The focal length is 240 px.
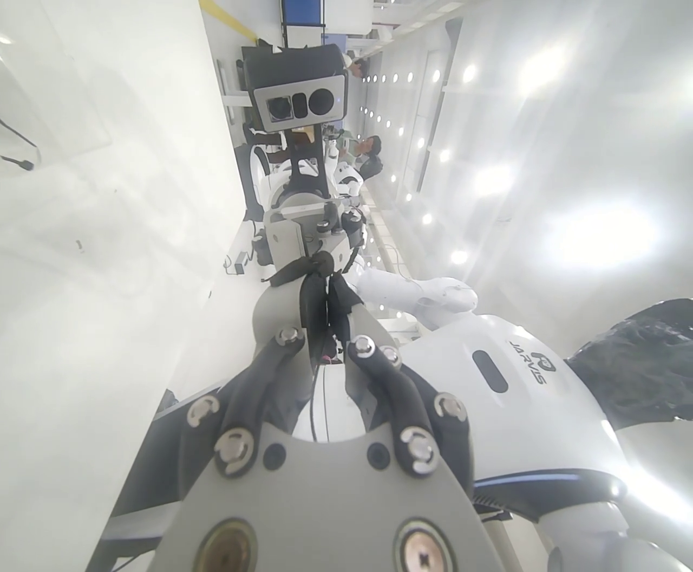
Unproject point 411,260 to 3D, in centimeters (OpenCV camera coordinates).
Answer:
(187.1, -55.9, 579.2)

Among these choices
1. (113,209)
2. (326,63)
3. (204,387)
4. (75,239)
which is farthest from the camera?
(204,387)

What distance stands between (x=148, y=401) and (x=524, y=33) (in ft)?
19.439

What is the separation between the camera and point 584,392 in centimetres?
35.5

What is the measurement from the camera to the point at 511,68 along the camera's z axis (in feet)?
12.388

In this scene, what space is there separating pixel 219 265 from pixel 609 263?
429.7cm

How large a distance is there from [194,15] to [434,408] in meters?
0.700

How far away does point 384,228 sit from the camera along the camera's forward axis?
643.4cm

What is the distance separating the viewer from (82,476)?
215mm

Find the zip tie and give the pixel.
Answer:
(313, 396)

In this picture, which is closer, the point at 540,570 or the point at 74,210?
the point at 74,210

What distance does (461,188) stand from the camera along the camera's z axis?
477.8 cm

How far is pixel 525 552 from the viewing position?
270.1 cm

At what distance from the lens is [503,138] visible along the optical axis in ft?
13.000

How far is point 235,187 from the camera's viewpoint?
0.632 m

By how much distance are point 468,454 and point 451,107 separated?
256.03 inches

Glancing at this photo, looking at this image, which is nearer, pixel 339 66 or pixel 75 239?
pixel 339 66

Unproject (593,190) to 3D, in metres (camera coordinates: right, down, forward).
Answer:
(3.224, -1.159, 2.991)
